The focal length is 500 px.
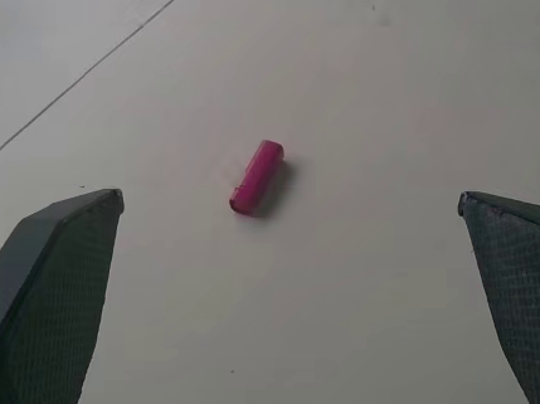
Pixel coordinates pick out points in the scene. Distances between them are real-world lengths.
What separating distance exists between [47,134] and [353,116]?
0.148 meters

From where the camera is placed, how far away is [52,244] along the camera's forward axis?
0.070 metres

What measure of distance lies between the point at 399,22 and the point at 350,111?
0.222 ft

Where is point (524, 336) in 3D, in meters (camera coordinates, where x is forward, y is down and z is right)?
(0.084, 0.022, 0.041)

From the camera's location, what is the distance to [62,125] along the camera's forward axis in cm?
23.9

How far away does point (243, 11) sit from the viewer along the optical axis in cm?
27.1

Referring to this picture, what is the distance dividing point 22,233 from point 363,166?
155 mm

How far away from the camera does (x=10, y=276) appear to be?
0.211 ft

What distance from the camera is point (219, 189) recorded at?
20.8 cm

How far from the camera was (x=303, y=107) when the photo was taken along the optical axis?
22.7cm

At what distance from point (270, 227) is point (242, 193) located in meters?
0.017

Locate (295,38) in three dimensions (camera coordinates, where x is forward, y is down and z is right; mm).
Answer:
(254, -85, 13)

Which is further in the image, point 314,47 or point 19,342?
point 314,47

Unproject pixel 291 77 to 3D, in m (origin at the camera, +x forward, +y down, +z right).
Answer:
(0.239, -0.061, 0.010)

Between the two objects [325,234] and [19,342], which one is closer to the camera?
[19,342]

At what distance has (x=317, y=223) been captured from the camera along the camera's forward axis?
19.5 cm

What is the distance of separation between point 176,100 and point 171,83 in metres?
0.013

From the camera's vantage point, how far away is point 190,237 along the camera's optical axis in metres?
0.197

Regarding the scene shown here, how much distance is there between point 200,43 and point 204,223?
0.113m

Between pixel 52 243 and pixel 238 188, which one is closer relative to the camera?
pixel 52 243

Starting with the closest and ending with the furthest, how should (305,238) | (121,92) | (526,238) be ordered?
1. (526,238)
2. (305,238)
3. (121,92)

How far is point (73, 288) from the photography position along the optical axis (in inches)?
2.97

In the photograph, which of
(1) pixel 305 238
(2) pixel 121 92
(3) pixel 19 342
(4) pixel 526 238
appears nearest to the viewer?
(3) pixel 19 342
